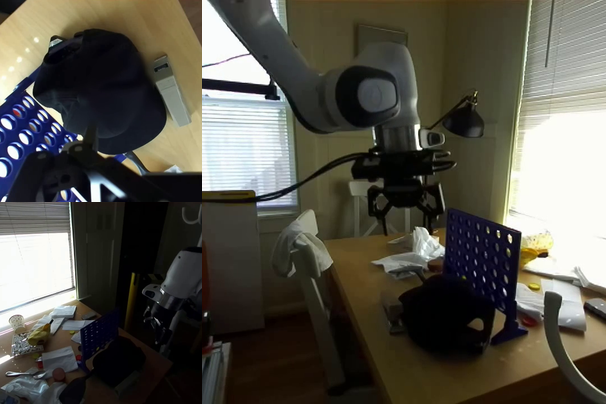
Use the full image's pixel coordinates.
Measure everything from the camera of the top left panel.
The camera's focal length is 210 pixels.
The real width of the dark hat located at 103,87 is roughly 16.8 centimeters.
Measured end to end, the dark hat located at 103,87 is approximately 27.5 centimeters.
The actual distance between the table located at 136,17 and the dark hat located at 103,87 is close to 14.5 centimeters.
